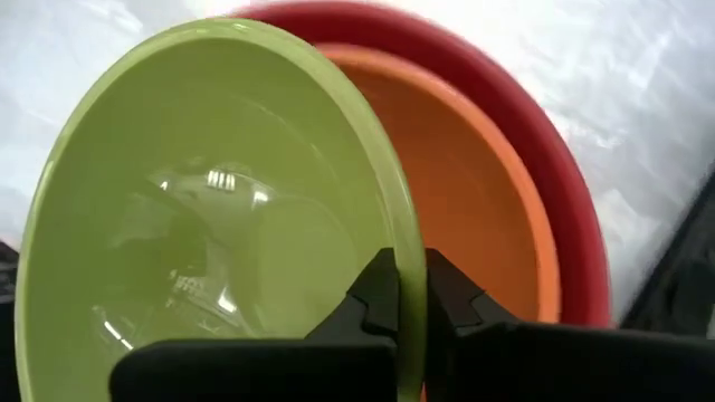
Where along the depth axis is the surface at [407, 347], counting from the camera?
It's 8.1 centimetres away.
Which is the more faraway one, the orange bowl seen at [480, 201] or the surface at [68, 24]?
The surface at [68, 24] sits farther back.
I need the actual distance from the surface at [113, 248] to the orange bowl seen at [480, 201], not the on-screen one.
My estimate is 17.8 centimetres.
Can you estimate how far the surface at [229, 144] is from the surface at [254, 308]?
roughly 7.2 centimetres
